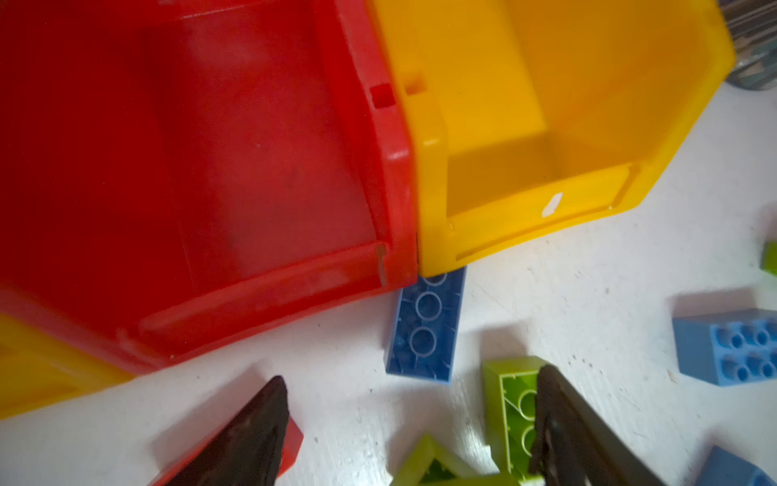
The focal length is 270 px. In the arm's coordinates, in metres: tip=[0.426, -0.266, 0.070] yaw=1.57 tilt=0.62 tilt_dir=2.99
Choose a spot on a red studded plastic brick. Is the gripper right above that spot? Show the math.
Red studded plastic brick: at (296, 440)
Where the gripper would land: (376, 353)
Offset right in the picture ~ -0.040 m
Offset up in the picture ~ -0.036 m
Picture right, in the arm's axes = (cos(yaw), sin(yaw)) = (cos(1.57), sin(1.57)) = (0.001, 1.000)
Picture up, in the arm's axes = (-sin(yaw), cos(yaw)) = (-1.000, 0.001)
Move = offset right * picture right + offset up * picture up = -0.040 * (0.001, 1.000) + (-0.036) * (-1.000, 0.001) = (0.036, -0.040) m
Target = tip + move = (0.426, -0.266) + (0.036, -0.040) = (0.462, -0.306) m
Distance to move = sqrt(0.036**2 + (-0.040)**2) = 0.054 m
Lined up (within 0.02 m)? 0.054 >= 0.02, so no
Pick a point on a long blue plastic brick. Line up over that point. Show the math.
Long blue plastic brick: at (424, 332)
Where the gripper would land: (376, 353)
Offset right in the picture ~ 0.023 m
Offset up in the picture ~ 0.013 m
Picture right, in the arm's axes = (cos(yaw), sin(yaw)) = (cos(1.57), sin(1.57)) = (0.001, 1.000)
Picture up, in the arm's axes = (-sin(yaw), cos(yaw)) = (-1.000, 0.001)
Move = offset right * picture right + offset up * picture up = 0.023 * (0.001, 1.000) + 0.013 * (-1.000, 0.001) = (-0.013, 0.023) m
Target = tip + move = (0.426, -0.266) + (-0.013, 0.023) = (0.413, -0.243) m
Distance to move = sqrt((-0.013)**2 + 0.023**2) = 0.026 m
Already lined up (within 0.02 m)? 0.026 >= 0.02, so no
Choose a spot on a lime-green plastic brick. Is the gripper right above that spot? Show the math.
Lime-green plastic brick: at (511, 404)
Where the gripper would land: (376, 353)
Offset right in the picture ~ 0.067 m
Offset up in the picture ~ -0.021 m
Picture right, in the arm's axes = (cos(yaw), sin(yaw)) = (cos(1.57), sin(1.57)) = (0.001, 1.000)
Picture up, in the arm's axes = (-sin(yaw), cos(yaw)) = (-1.000, 0.001)
Move = offset right * picture right + offset up * picture up = 0.067 * (0.001, 1.000) + (-0.021) * (-1.000, 0.001) = (0.021, 0.067) m
Target = tip + move = (0.426, -0.266) + (0.021, 0.067) = (0.447, -0.199) m
Distance to move = sqrt(0.021**2 + 0.067**2) = 0.070 m
Lined up (within 0.02 m)? 0.070 >= 0.02, so no
